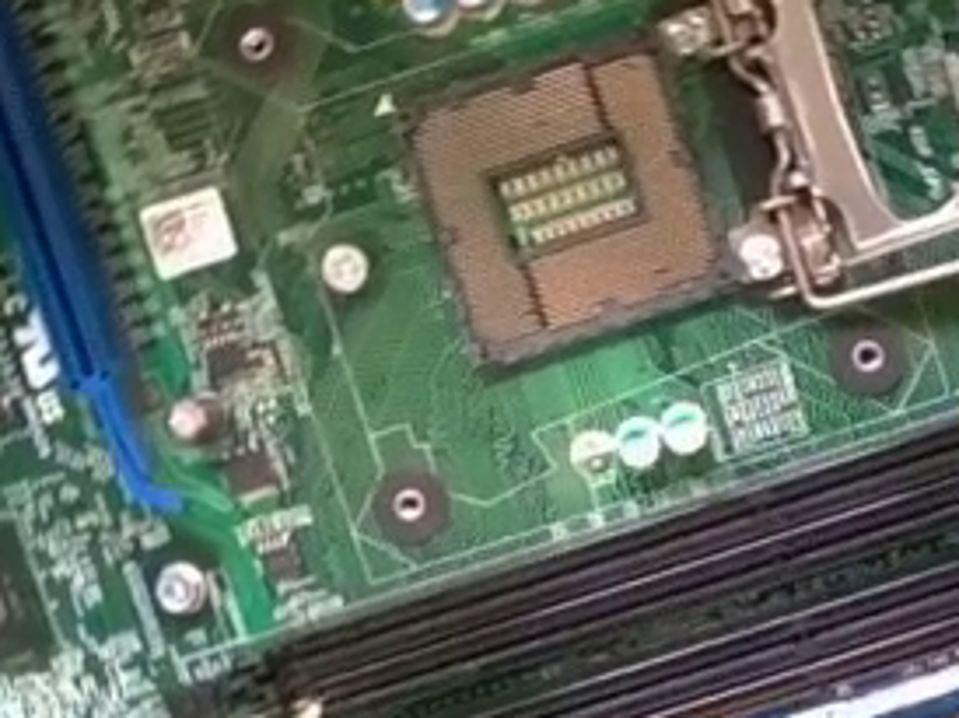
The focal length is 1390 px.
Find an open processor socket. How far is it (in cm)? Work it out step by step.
Position in the image: (554, 197)
Edge pixels: (528, 79), (606, 334)
Span in the image = √((606 - 528)² + (334 - 79)²) = 267 px
Physical span ≈ 4.1 cm
Distance from the camera = focal length · physical span / span in the image = 1390 · 4.1 / 267 = 21.3 cm
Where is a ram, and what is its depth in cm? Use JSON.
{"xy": [890, 691], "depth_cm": 19.5}
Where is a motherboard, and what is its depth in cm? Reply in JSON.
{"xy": [383, 429], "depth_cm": 21.7}
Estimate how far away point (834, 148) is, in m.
0.20
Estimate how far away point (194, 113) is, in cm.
21.4
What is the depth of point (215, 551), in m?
0.22
